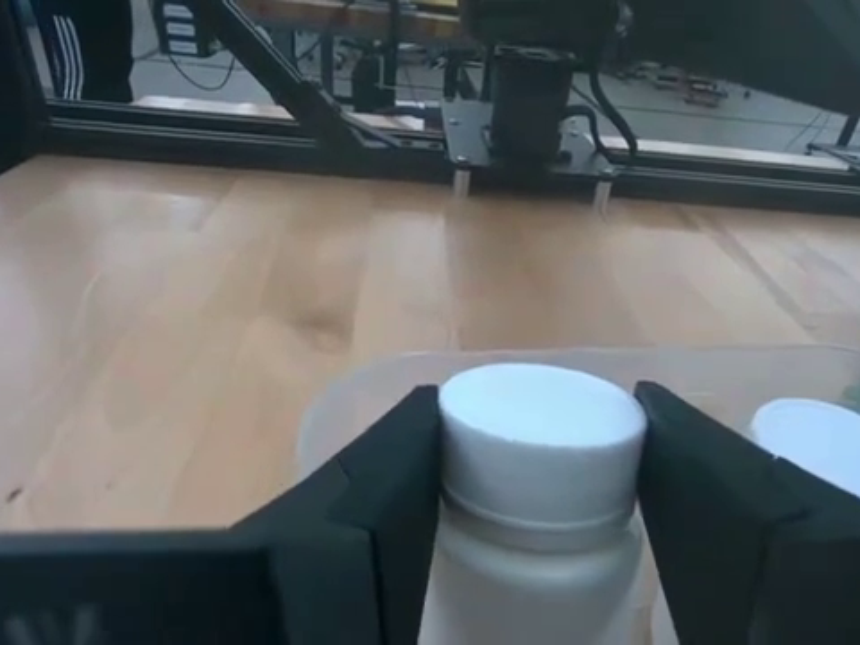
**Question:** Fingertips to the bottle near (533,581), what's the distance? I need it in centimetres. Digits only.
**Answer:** 3.0

